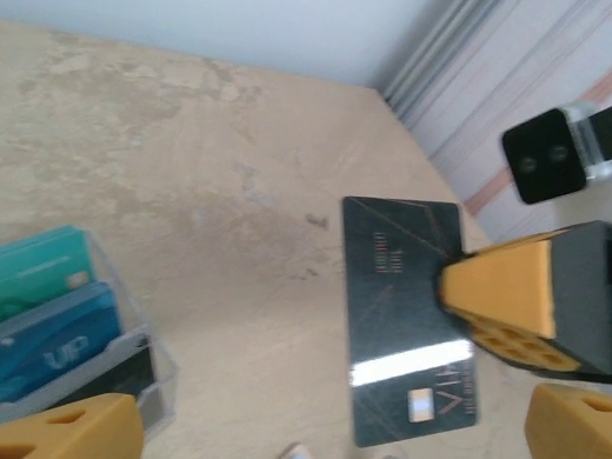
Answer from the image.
Turn the image upside down: which of the teal credit card near [1, 281] or the dark credit card near [412, 350] would now appear lower?

The teal credit card.

Reading the image from its left edge, does the dark credit card near [412, 350] come later than the teal credit card near [1, 281]?

Yes.

